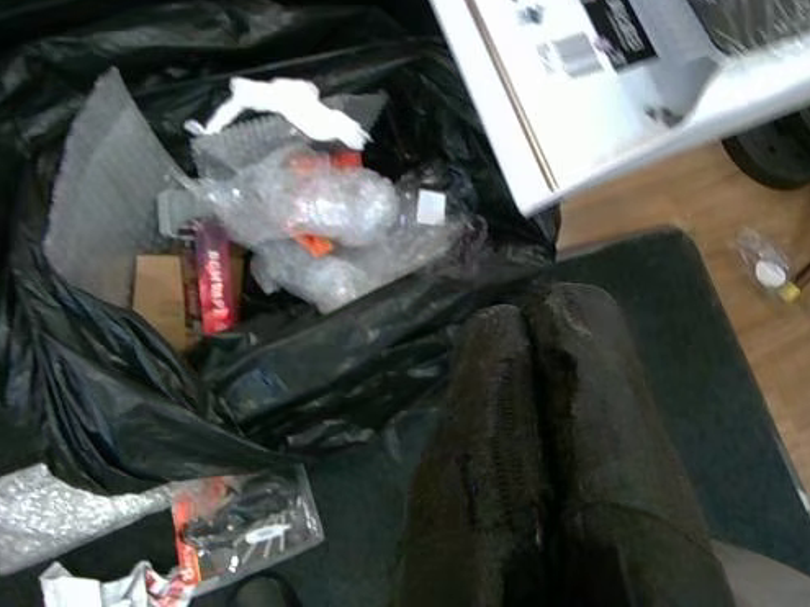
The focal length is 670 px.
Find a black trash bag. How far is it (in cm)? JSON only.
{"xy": [306, 382], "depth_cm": 55.5}
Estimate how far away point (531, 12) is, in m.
0.450
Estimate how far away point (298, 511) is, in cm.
69.9
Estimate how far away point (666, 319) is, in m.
0.959
